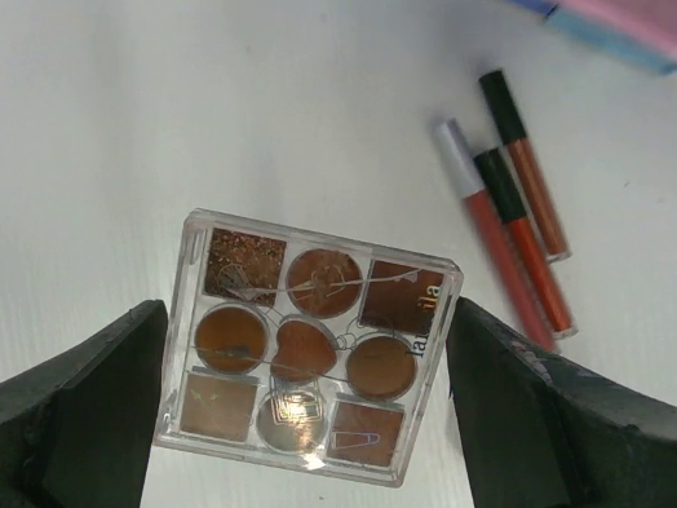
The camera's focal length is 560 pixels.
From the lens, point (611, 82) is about 12.0 in away.
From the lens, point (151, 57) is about 11.1 in away.
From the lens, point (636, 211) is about 12.0 in away.
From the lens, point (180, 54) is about 11.1 in away.
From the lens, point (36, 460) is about 2.9 in away.
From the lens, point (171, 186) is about 11.1 in away.
